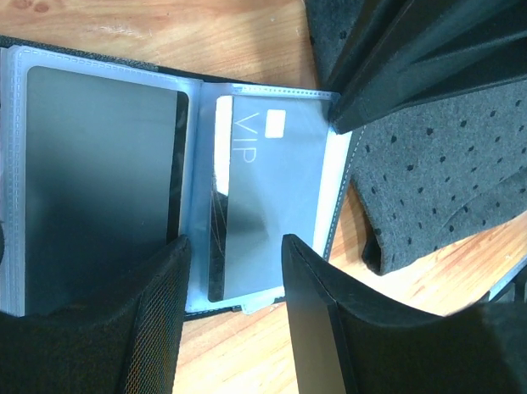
L/R offset to the blue-grey card at (x=267, y=199) from the tips?
Answer: 1.4cm right.
From the jaws, how far left or right is the dark card at (x=98, y=182)?
A) 4.5cm right B) 4.5cm left
Answer: B
How much farther forward along the approach axis is the blue-grey card at (x=267, y=199) than the fingertips?
Answer: 1.6cm.
